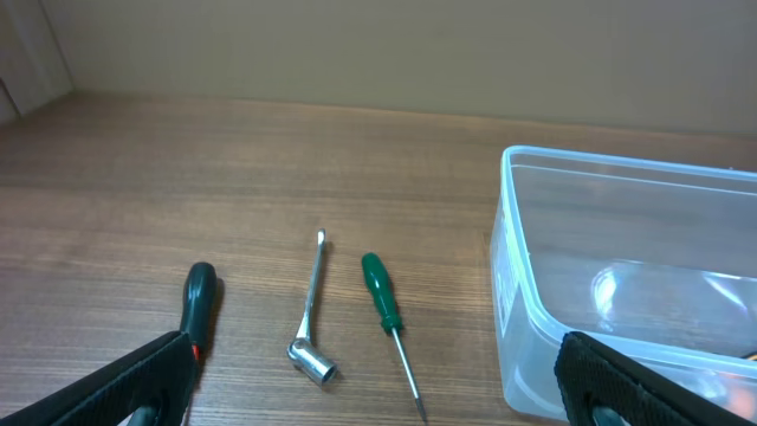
- Which one is less far from the gripper tips: the container at (623, 236) or the screwdriver at (374, 271)?
A) the screwdriver B) the container
- A
